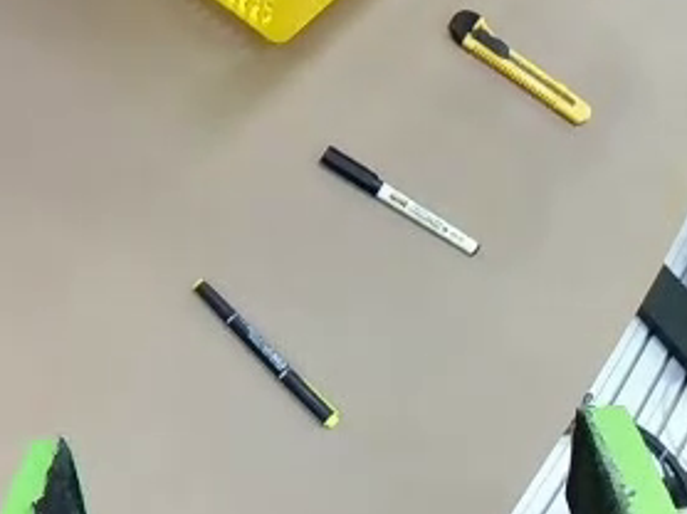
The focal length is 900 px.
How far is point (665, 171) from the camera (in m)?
0.737
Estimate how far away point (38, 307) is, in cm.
58.4
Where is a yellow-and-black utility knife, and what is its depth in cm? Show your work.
Position in the image: (470, 28)
Edge pixels: (453, 16), (582, 123)
Span in the image = √((582 − 453)² + (123 − 16)²) = 168 px
Actual span ≈ 14.5 cm
Distance = focal length × actual span ÷ span in the image = 900 × 14.5 ÷ 168 = 77.7 cm
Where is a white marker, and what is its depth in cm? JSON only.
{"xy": [344, 164], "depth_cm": 67.0}
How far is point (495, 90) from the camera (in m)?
0.740
